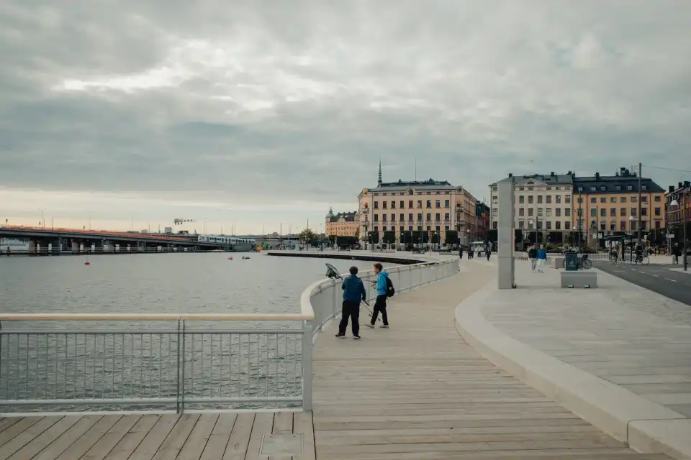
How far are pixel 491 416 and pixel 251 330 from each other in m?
2.82

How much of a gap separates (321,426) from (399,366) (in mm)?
3682

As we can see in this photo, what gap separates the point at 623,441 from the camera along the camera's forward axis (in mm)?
6043

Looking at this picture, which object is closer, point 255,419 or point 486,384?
point 255,419

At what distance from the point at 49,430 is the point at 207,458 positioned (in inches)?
76.8

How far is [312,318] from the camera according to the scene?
694cm

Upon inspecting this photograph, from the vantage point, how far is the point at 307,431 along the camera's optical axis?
6258 millimetres

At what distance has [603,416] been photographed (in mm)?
6484

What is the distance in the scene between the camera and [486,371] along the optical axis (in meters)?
9.58

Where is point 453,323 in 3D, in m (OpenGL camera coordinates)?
(2.74, -2.35, -15.69)

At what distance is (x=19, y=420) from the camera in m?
6.62

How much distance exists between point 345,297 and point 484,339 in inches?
114

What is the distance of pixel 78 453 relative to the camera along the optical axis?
5.64 meters

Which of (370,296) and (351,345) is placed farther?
(370,296)

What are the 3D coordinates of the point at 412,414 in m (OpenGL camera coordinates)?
(0.75, -2.07, -6.97)

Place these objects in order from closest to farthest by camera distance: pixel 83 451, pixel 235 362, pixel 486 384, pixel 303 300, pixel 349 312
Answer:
pixel 83 451, pixel 486 384, pixel 303 300, pixel 349 312, pixel 235 362

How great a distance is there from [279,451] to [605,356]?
273 inches

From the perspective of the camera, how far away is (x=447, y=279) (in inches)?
1352

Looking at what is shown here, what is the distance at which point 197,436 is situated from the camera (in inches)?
240

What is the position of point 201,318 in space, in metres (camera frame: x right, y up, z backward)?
(-1.61, -1.00, -6.98)

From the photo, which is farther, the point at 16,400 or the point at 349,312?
the point at 349,312

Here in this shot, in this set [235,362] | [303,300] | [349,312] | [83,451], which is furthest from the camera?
[235,362]

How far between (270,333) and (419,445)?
207cm
